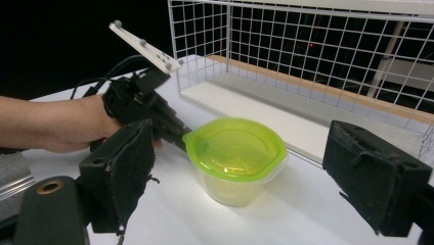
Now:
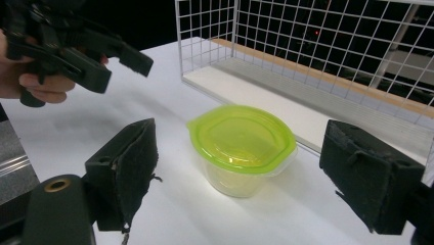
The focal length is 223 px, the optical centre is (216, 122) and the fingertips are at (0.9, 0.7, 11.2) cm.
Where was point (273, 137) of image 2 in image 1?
[265, 146]
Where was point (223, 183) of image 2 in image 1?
[221, 193]
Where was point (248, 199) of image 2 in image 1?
[245, 207]
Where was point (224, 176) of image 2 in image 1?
[221, 186]
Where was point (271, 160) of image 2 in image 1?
[264, 168]
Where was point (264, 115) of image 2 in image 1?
[256, 126]
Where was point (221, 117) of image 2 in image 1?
[216, 130]
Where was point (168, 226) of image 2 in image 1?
[166, 235]
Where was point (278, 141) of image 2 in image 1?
[270, 149]
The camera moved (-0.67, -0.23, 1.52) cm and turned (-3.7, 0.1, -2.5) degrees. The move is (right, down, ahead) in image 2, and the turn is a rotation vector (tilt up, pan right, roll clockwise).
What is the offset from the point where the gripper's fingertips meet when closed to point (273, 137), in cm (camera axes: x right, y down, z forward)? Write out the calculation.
Same point in image 1: (265, 146)
Lens distortion: small
Corrected for the turn = (265, 146) rotated by (3.7, -0.1, 2.5) degrees = (264, 134)
Disparity in x = 264 - 273 = -9 px, too small to triangulate
Estimated depth ≈ 23.5 cm
Right of the camera = (x - centre x) · depth / focal length = (273 - 216) · 23.5 / 223 = 6.0 cm
Down from the camera = (y - centre y) · depth / focal length = (137 - 122) · 23.5 / 223 = 1.6 cm
Offset = (right, down, depth) - fingertips = (6.0, 1.6, 23.5) - (0.9, 0.7, 11.2) = (5.1, 0.9, 12.3) cm
If I closed now, would that point be between the fingertips? no
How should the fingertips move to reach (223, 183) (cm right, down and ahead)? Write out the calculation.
Same point in image 1: (221, 193)
Lens distortion: small
Corrected for the turn = (221, 193) rotated by (3.7, -0.1, 2.5) degrees = (218, 178)
Disparity in x = 218 - 223 = -5 px, too small to triangulate
Estimated depth ≈ 23.8 cm
Right of the camera = (x - centre x) · depth / focal length = (223 - 216) · 23.8 / 223 = 0.7 cm
Down from the camera = (y - centre y) · depth / focal length = (183 - 122) · 23.8 / 223 = 6.5 cm
Offset = (right, down, depth) - fingertips = (0.7, 6.5, 23.8) - (0.9, 0.7, 11.2) = (-0.2, 5.8, 12.6) cm
If I closed now, would that point be between the fingertips? no
